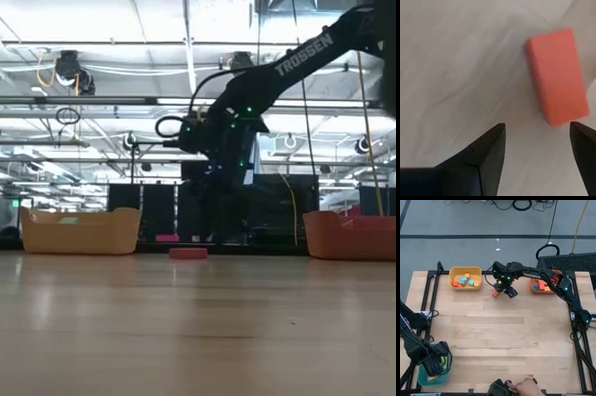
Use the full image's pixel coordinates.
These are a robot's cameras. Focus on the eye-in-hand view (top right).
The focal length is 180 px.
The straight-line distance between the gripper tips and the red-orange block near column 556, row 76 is 3.5 centimeters.
